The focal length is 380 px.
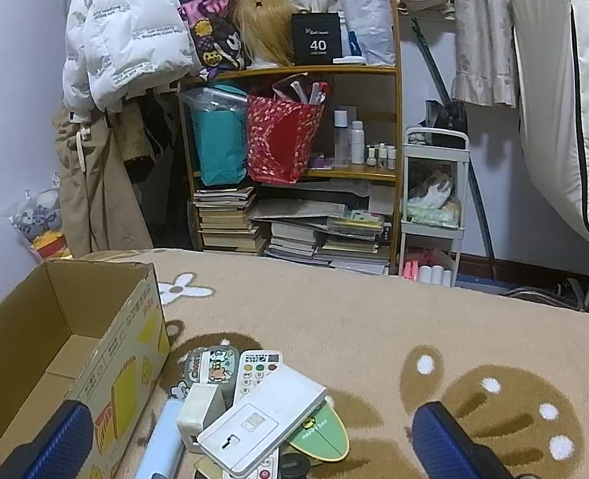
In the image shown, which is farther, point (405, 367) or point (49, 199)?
point (49, 199)

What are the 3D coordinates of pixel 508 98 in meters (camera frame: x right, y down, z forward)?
(0.635, -0.434, 0.934)

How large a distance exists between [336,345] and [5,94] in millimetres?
1393

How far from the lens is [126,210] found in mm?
1191

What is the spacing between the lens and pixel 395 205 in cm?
111.8

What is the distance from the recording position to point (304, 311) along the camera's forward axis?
18.13 inches

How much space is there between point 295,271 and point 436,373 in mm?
273

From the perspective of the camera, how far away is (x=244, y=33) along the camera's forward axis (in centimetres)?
107.8

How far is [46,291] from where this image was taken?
34.7cm

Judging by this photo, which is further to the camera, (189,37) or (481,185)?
(481,185)

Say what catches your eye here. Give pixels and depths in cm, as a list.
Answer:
- cartoon case (211, 366): 34.0 cm
- green oval tag (325, 437): 28.1 cm
- small white cart (432, 206): 108.5 cm
- white remote (257, 375): 32.5 cm
- small white adapter (202, 409): 27.0 cm
- light-blue power bank (156, 458): 24.1 cm

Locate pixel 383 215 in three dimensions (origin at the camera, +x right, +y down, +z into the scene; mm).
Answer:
(288, -83, 1207)

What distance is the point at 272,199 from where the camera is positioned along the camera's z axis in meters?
1.259

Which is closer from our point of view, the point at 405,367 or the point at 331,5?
the point at 405,367

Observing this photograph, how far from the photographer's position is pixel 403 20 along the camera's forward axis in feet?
3.602

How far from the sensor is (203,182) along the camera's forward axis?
1170 mm

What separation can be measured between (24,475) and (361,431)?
0.292 meters

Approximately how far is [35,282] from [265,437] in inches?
11.19
